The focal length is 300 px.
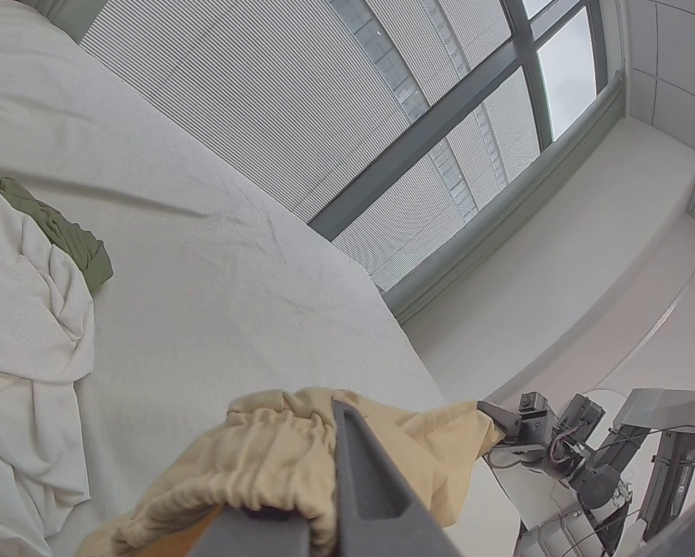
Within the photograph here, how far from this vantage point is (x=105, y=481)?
159mm

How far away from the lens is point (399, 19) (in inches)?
39.44

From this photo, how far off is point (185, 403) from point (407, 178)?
4.894ft

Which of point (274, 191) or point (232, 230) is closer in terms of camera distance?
point (232, 230)

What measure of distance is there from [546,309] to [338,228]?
1.513 metres

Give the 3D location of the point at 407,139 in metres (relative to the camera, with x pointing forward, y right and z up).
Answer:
(1.415, 0.319, 0.710)

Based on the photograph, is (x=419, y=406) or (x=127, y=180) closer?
(x=127, y=180)

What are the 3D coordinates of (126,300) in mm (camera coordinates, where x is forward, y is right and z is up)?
(287, -254, -30)

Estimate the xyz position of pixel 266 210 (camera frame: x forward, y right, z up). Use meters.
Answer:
(0.981, -0.279, 0.235)

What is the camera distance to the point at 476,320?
2.025m

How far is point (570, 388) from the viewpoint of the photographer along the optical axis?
206.3 cm

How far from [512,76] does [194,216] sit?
181.9 cm

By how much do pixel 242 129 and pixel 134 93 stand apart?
478mm

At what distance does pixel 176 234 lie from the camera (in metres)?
0.447

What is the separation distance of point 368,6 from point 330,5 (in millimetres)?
173

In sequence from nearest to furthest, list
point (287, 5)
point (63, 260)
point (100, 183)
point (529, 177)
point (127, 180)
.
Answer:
point (63, 260) → point (100, 183) → point (127, 180) → point (287, 5) → point (529, 177)

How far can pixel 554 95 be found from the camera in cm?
155.9

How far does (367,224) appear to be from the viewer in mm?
1606

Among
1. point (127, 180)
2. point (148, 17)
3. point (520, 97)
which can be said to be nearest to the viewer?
point (127, 180)

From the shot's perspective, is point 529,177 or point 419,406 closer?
point 419,406

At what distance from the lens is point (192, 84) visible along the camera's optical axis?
0.854m

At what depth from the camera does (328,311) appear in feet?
2.629

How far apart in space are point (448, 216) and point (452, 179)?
27.2 cm
